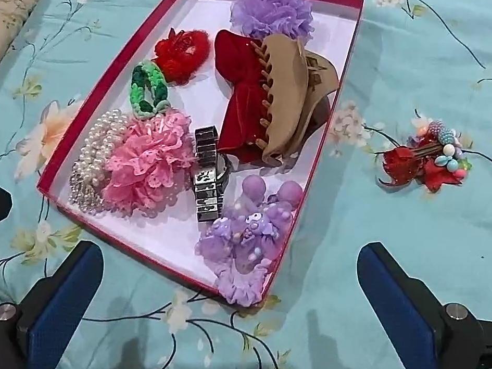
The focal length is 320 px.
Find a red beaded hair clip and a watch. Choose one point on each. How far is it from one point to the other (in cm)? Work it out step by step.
Red beaded hair clip: pixel (427, 158), depth ≈ 20.7 cm
Watch: pixel (208, 178), depth ≈ 22.5 cm
Offset in the image plane ≈ 16.3 cm
Depth offset = 22.5 − 20.7 = 1.8 cm
Distance = √(offset in the image plane² + depth offset²) = √(16.3² + 1.8²) = 16.4 cm
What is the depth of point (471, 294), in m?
0.151
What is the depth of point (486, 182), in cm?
18.5
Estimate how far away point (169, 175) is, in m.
0.228
